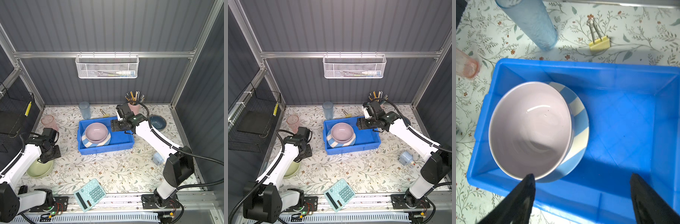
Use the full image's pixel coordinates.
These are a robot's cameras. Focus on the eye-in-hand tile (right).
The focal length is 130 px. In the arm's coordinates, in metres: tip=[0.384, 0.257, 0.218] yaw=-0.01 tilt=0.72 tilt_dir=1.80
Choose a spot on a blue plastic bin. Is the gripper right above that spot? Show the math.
Blue plastic bin: pixel (629, 124)
Where the gripper would land: (600, 153)
Offset right in the picture ≈ 0.068 m
Offset up in the picture ≈ 0.060 m
Picture right, in the arm's axes = (cos(yaw), sin(yaw)) = (cos(-0.01), sin(-0.01)) = (1.000, -0.010)
Picture up, in the arm's axes = (-sin(yaw), cos(yaw)) = (0.010, 1.000)
Move = offset right × picture right + offset up × picture up = 0.068 × (1.000, -0.010) + 0.060 × (0.010, 1.000) = (0.069, 0.059) m
Goal = tip + move = (0.384, 0.257) + (0.069, 0.059) = (0.453, 0.316) m
Distance to move = √(0.069² + 0.059²) = 0.091 m
Lined up (within 0.02 m)? 0.091 ≥ 0.02, so no
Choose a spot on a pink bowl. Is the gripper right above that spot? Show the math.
Pink bowl: pixel (531, 128)
Where the gripper would land: (600, 153)
Offset right in the picture ≈ -0.143 m
Offset up in the picture ≈ 0.053 m
Picture right, in the arm's axes = (cos(yaw), sin(yaw)) = (cos(-0.01), sin(-0.01)) = (1.000, -0.010)
Picture up, in the arm's axes = (-sin(yaw), cos(yaw)) = (0.010, 1.000)
Move = offset right × picture right + offset up × picture up = -0.143 × (1.000, -0.010) + 0.053 × (0.010, 1.000) = (-0.142, 0.054) m
Goal = tip + move = (0.384, 0.257) + (-0.142, 0.054) = (0.242, 0.311) m
Distance to move = √((-0.142)² + 0.054²) = 0.152 m
Lined up (within 0.02 m)? 0.152 ≥ 0.02, so no
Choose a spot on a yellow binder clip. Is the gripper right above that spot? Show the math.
Yellow binder clip: pixel (600, 45)
Where the gripper would land: (600, 153)
Offset right in the picture ≈ 0.010 m
Offset up in the picture ≈ 0.245 m
Picture right, in the arm's axes = (cos(yaw), sin(yaw)) = (cos(-0.01), sin(-0.01)) = (1.000, -0.010)
Picture up, in the arm's axes = (-sin(yaw), cos(yaw)) = (0.010, 1.000)
Move = offset right × picture right + offset up × picture up = 0.010 × (1.000, -0.010) + 0.245 × (0.010, 1.000) = (0.012, 0.245) m
Goal = tip + move = (0.384, 0.257) + (0.012, 0.245) = (0.396, 0.502) m
Distance to move = √(0.012² + 0.245²) = 0.245 m
Lined up (within 0.02 m)? 0.245 ≥ 0.02, so no
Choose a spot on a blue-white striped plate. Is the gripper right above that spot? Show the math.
Blue-white striped plate: pixel (579, 120)
Where the gripper would land: (600, 153)
Offset right in the picture ≈ -0.039 m
Offset up in the picture ≈ 0.067 m
Picture right, in the arm's axes = (cos(yaw), sin(yaw)) = (cos(-0.01), sin(-0.01)) = (1.000, -0.010)
Picture up, in the arm's axes = (-sin(yaw), cos(yaw)) = (0.010, 1.000)
Move = offset right × picture right + offset up × picture up = -0.039 × (1.000, -0.010) + 0.067 × (0.010, 1.000) = (-0.038, 0.067) m
Goal = tip + move = (0.384, 0.257) + (-0.038, 0.067) = (0.346, 0.324) m
Distance to move = √((-0.038)² + 0.067²) = 0.077 m
Lined up (within 0.02 m)? 0.077 ≥ 0.02, so no
